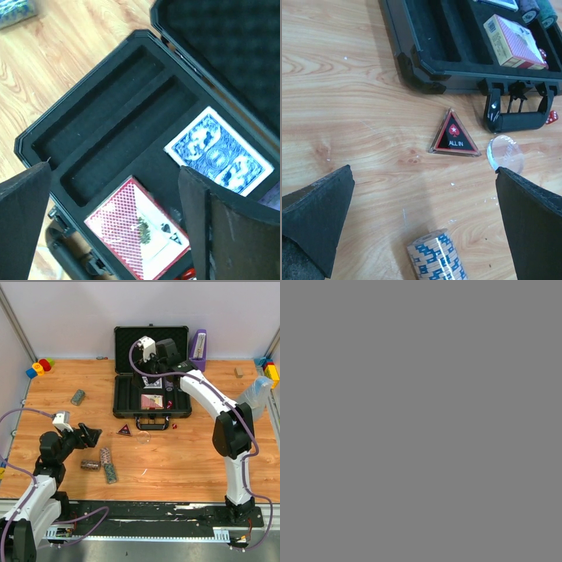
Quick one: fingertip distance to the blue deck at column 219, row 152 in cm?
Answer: 14.5
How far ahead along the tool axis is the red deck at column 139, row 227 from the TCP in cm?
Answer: 0.9
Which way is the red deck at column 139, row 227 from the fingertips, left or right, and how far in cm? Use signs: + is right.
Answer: 2.1
